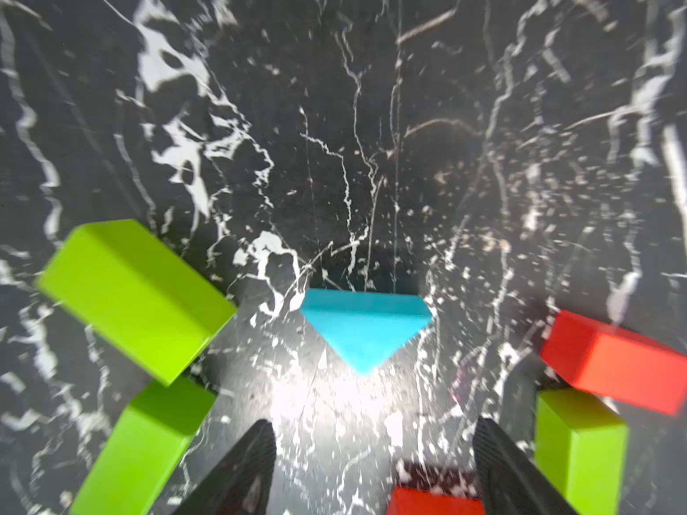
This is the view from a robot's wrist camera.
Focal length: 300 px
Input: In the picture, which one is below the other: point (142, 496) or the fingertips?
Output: point (142, 496)
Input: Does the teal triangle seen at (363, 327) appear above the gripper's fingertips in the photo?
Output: yes
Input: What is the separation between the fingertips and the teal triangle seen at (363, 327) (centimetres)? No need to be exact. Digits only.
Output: 4
